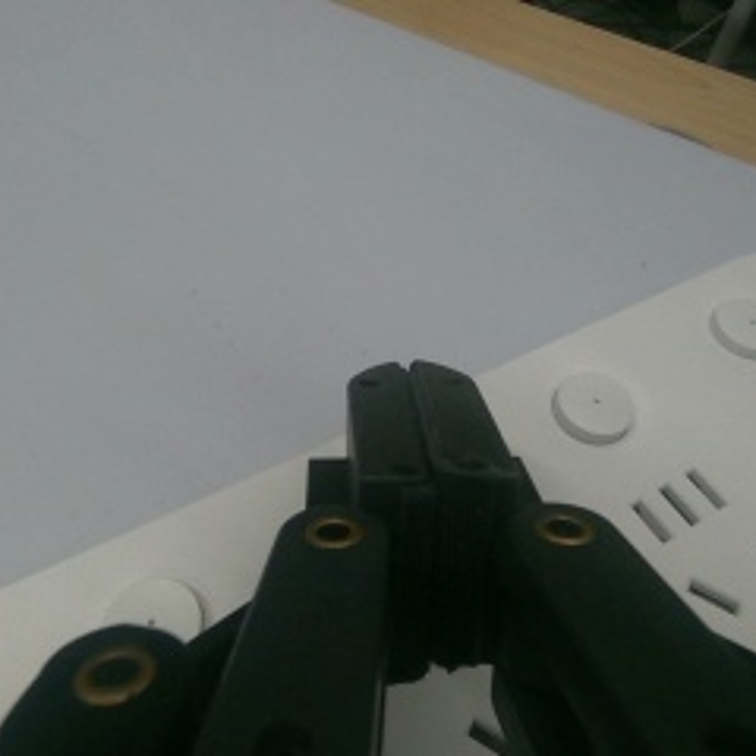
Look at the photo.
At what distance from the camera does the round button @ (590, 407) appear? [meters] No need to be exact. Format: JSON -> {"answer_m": 0.12}
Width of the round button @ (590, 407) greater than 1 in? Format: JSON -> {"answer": false}
